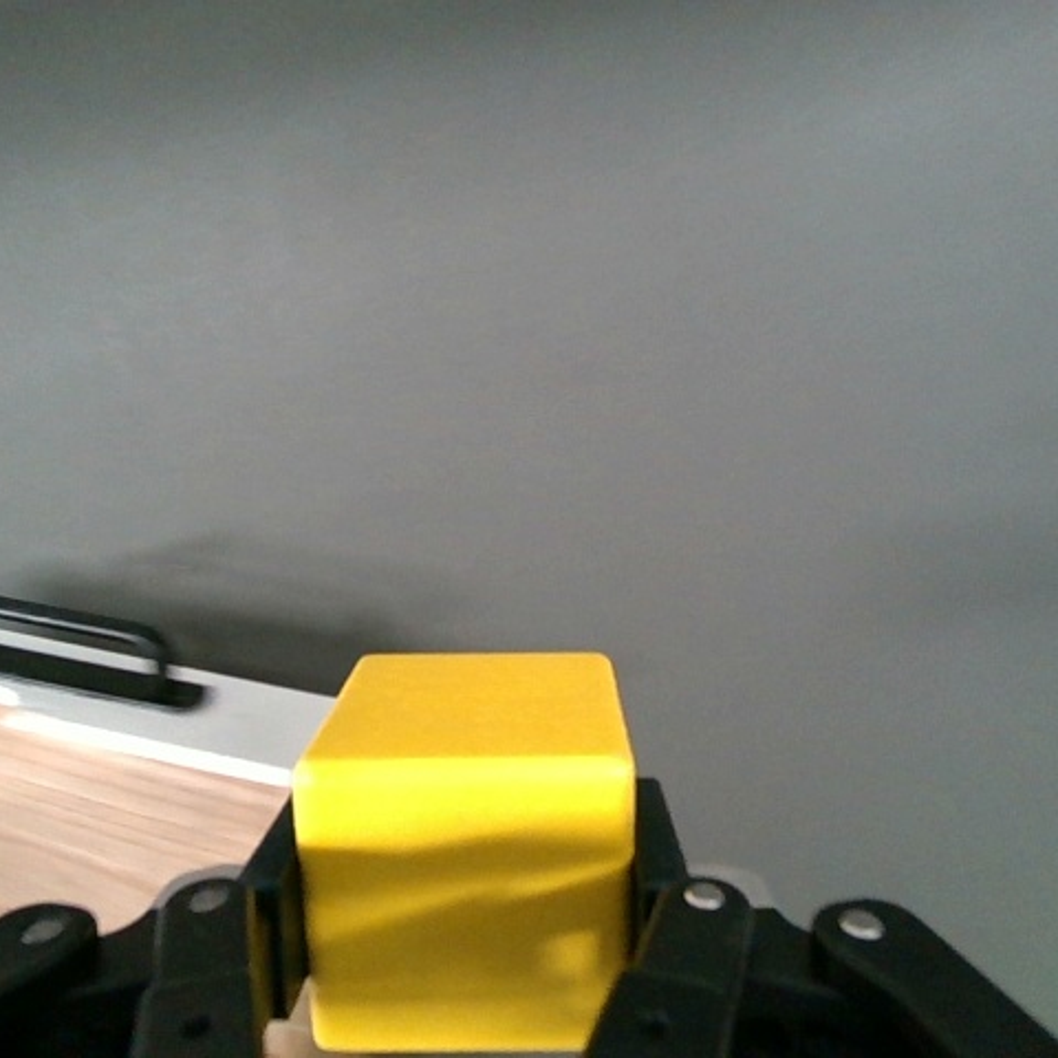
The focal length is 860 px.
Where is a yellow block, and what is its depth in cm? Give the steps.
Position in the image: (463, 792)
Endpoints: (300, 853), (631, 853)
Size in the image = 631 − 300 = 331 px
Actual size ≈ 4.8 cm
Distance from the camera = focal length × actual size / size in the image = 860 × 4.8 / 331 = 12.5 cm
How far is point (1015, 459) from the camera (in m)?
0.48
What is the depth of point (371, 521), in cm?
52.8
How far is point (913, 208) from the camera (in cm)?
44.8
